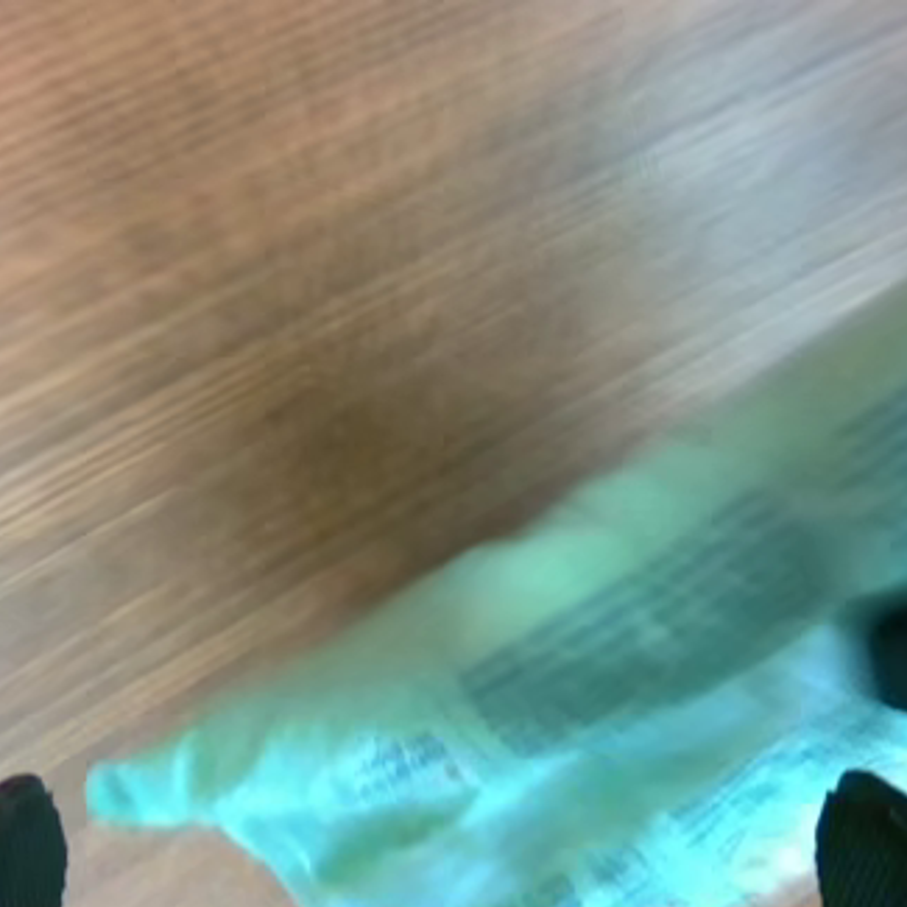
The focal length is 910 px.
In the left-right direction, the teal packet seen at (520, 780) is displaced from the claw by 1.0 cm right.
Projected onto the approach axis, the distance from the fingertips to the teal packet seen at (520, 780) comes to 1.3 cm.
